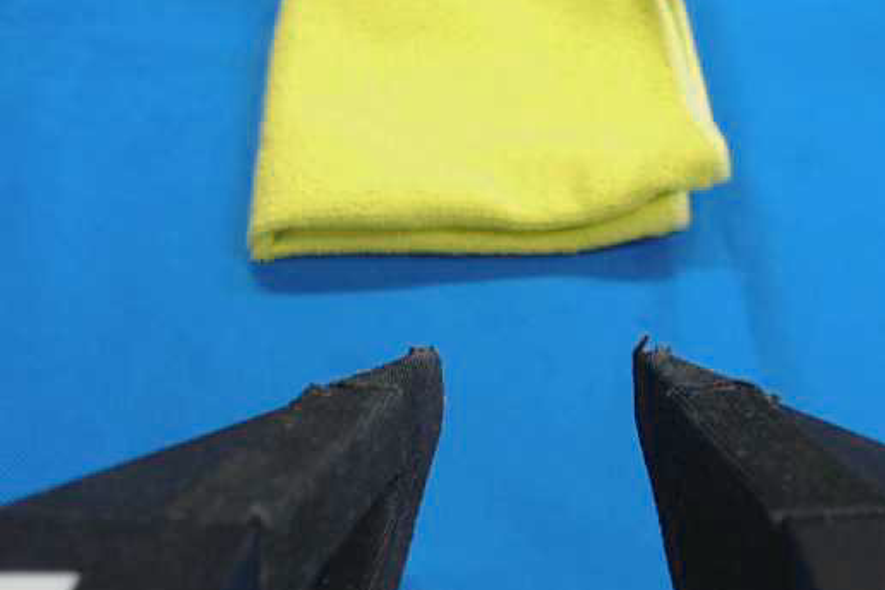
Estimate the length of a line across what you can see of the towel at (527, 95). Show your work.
True size ≈ 15.2 cm
Edges: (266, 95), (705, 95)
Size in pixels = 705 − 266 = 439 px
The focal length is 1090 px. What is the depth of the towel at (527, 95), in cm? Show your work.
Depth = focal length × true size ÷ size in pixels = 1090 × 15.2 ÷ 439 = 37.7 cm
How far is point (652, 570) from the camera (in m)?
0.30
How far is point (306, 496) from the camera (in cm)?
9.9
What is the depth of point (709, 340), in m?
0.35
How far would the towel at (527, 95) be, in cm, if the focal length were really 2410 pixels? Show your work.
Depth = focal length × true size ÷ size in pixels = 2410 × 15.2 ÷ 439 = 83.4 cm
